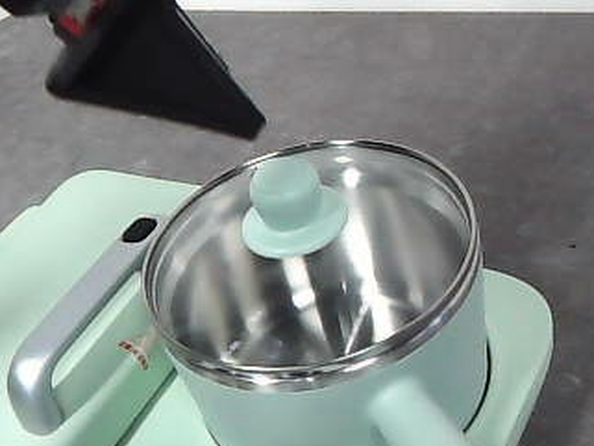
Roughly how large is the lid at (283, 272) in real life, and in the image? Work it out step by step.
Real size ≈ 15.0 cm
Edge pixels: (154, 316), (472, 210)
Size in the image = √((472 − 154)² + (316 − 210)²) = 335 px
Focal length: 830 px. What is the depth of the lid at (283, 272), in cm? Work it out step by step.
Distance = focal length × real size / size in the image = 830 × 15.0 / 335 = 37.2 cm
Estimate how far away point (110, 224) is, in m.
0.526
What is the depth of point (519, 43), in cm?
71.2
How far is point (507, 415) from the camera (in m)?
0.396
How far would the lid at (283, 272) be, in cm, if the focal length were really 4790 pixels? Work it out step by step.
Distance = focal length × real size / size in the image = 4790 × 15.0 / 335 = 214.5 cm
